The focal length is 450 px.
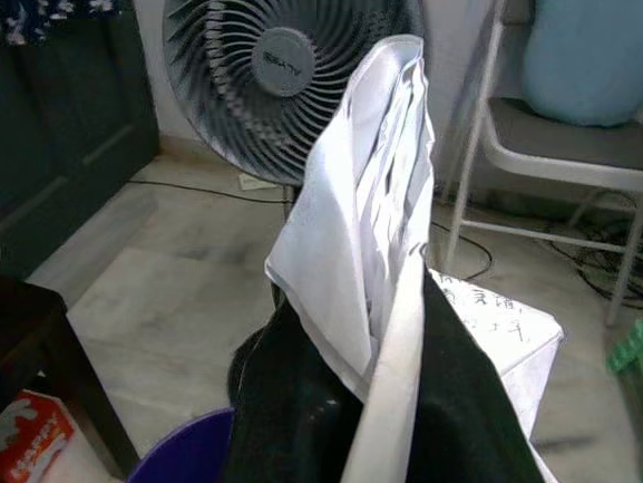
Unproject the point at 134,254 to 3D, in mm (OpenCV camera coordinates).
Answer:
(-482, 35, 1160)

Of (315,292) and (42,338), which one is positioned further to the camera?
(42,338)

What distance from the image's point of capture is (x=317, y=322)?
0.205 feet

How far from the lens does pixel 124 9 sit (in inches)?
48.63

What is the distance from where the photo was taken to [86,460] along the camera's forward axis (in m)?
0.79

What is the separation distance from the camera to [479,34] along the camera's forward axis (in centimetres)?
114.6

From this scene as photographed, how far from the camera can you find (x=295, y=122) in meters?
0.46

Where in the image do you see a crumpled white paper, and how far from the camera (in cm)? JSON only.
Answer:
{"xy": [367, 199], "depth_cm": 7.8}

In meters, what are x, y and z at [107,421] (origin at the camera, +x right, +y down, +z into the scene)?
(-0.317, 0.266, 0.668)

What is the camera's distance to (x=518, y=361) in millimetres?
108

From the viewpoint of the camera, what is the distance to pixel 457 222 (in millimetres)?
1087

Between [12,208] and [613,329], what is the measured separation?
4.578ft

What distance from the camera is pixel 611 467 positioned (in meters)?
0.83

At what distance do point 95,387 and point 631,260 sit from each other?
3.634 ft

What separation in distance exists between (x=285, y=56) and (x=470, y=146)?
74.5 cm

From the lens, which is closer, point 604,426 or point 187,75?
point 187,75

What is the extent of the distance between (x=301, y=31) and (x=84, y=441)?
79.3cm

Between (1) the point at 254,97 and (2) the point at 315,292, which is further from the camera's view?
(1) the point at 254,97
